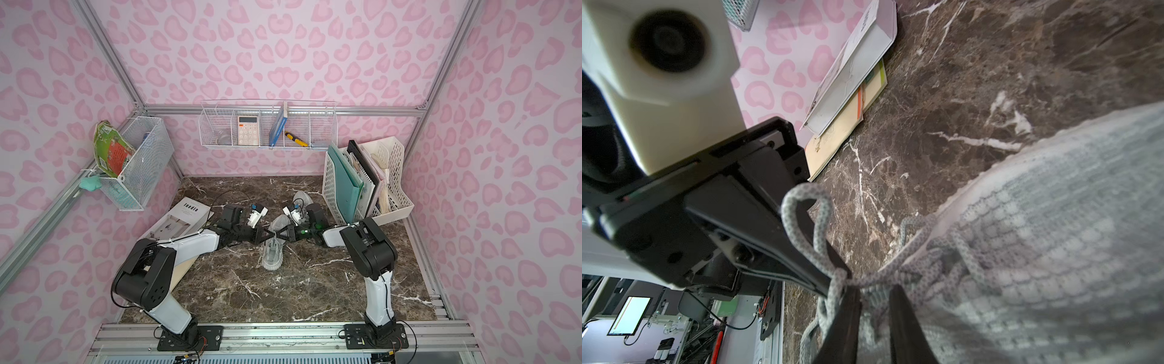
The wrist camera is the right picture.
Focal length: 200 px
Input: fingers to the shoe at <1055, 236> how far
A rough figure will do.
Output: 9 cm.
